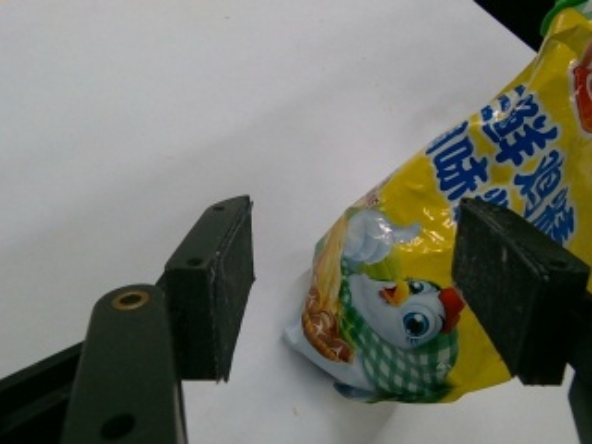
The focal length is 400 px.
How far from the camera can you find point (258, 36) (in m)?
0.348

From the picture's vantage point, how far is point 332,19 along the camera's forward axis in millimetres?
401

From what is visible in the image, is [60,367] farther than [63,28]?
No

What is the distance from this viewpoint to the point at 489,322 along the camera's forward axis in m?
0.087

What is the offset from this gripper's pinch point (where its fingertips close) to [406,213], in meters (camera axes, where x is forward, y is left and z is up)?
(0.057, -0.032, 0.006)

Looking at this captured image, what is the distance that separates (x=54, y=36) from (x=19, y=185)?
0.124 meters

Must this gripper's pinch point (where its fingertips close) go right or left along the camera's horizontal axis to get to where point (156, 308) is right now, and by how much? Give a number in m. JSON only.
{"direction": "left", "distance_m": 0.039}

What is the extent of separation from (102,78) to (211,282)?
0.818 feet

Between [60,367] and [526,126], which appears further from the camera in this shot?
[526,126]

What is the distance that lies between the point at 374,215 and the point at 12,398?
142 millimetres

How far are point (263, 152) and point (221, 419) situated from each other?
0.557 ft

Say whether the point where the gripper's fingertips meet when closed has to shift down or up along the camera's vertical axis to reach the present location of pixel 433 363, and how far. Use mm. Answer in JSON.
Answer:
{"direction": "down", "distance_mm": 50}

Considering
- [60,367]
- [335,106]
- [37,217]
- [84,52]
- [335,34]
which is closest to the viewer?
[60,367]

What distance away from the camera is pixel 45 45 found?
0.270 meters

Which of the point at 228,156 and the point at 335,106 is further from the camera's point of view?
the point at 335,106

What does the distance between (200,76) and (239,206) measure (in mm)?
231

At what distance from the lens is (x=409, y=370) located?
6.13 inches

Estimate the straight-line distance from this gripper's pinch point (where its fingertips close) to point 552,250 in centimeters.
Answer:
5.0

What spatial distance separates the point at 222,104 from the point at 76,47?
0.337ft

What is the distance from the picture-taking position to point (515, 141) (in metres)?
0.143

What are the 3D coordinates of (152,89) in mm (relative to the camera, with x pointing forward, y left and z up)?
(280, 98, 91)

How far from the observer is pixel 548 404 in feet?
0.832

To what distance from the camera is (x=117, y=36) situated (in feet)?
0.969

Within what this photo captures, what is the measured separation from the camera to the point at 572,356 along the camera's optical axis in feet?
0.229

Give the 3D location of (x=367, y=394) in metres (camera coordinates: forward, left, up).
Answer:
(0.175, -0.032, -0.076)

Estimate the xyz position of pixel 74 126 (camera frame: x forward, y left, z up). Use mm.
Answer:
(246, 132, 57)

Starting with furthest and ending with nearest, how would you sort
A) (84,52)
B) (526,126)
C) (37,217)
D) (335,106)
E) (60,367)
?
(335,106) > (84,52) > (37,217) > (526,126) > (60,367)
